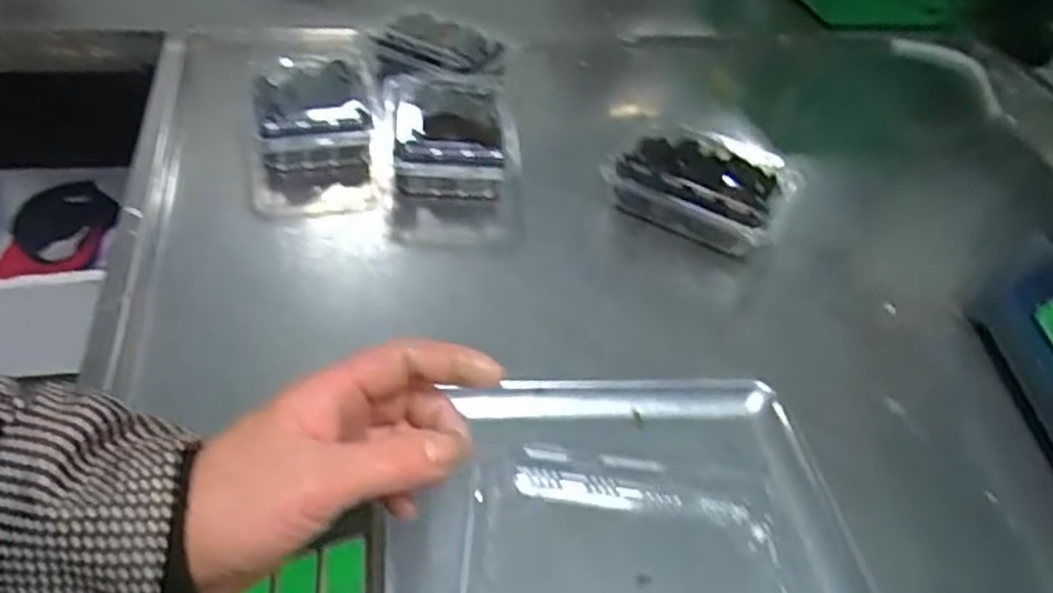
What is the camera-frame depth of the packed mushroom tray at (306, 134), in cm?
88.7
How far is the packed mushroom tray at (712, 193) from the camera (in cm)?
81.0
